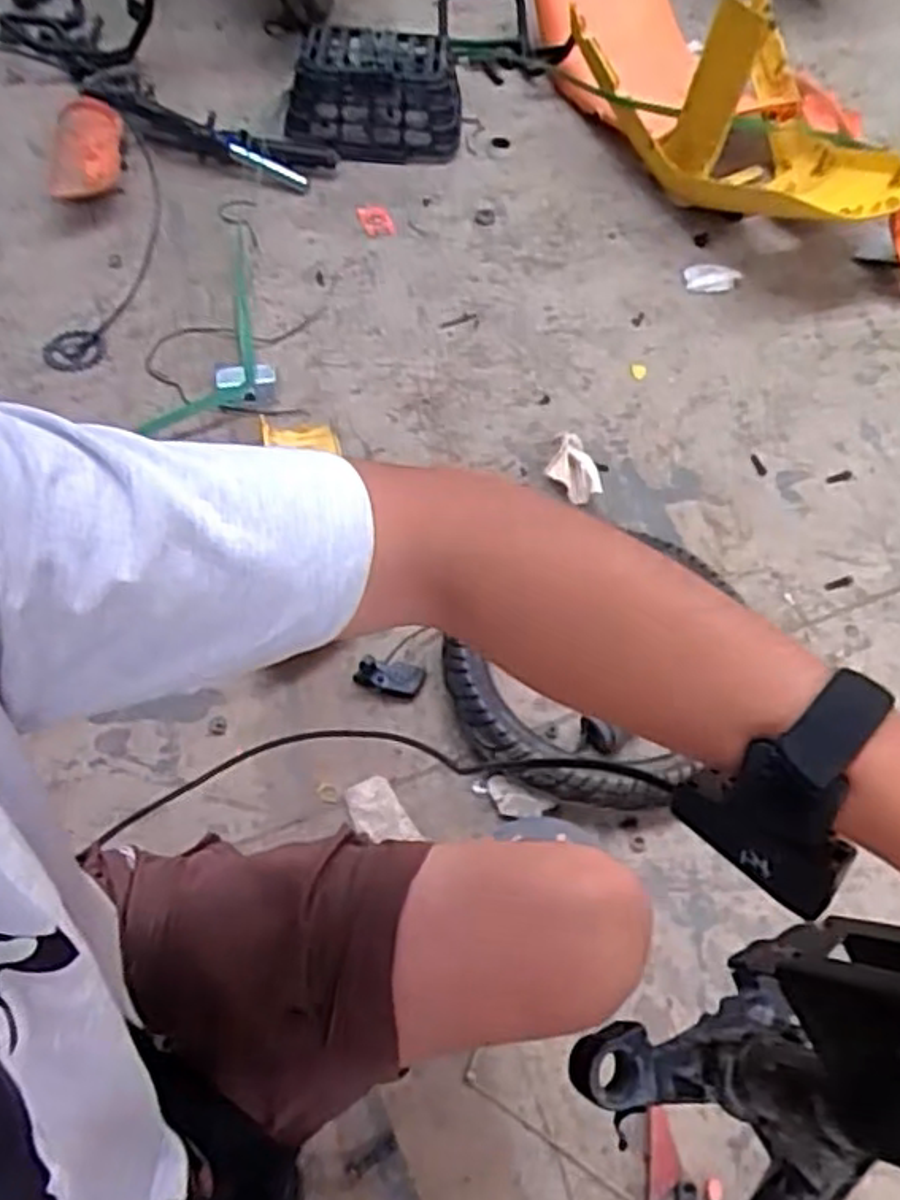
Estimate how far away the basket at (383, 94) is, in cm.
154.3
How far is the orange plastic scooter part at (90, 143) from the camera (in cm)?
152.5
